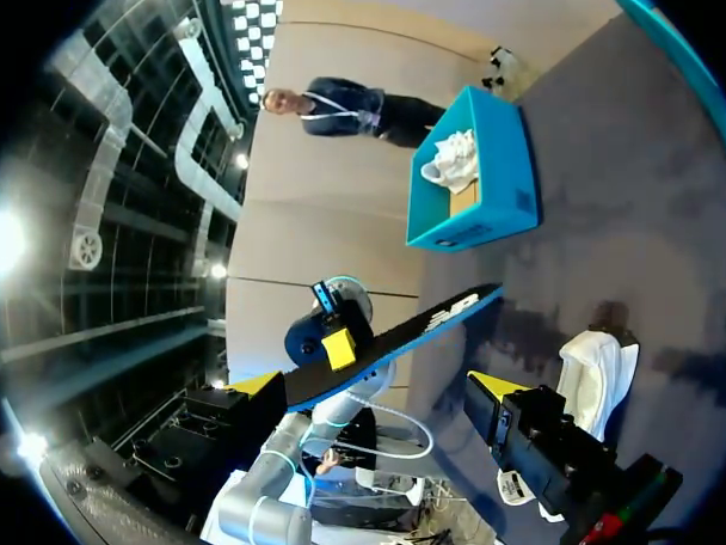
Tell me if the insole at <407, 338> is beyond 0.4 m from the camera.
=> no
Estimate depth: the point at <493, 232>. Report lengths in metres. Just the number.
=> 0.46
What's the additional depth of the point at <215, 118> compared with the point at <289, 148>? Report lengths in metres. Just the number.
=> 2.12
What's the camera's distance to the point at <221, 329>? Report lengths in metres. Just the number.
=> 5.09
Depth estimate for the point at <406, 489>, please. Report lengths in metres. Just the number.
=> 1.36
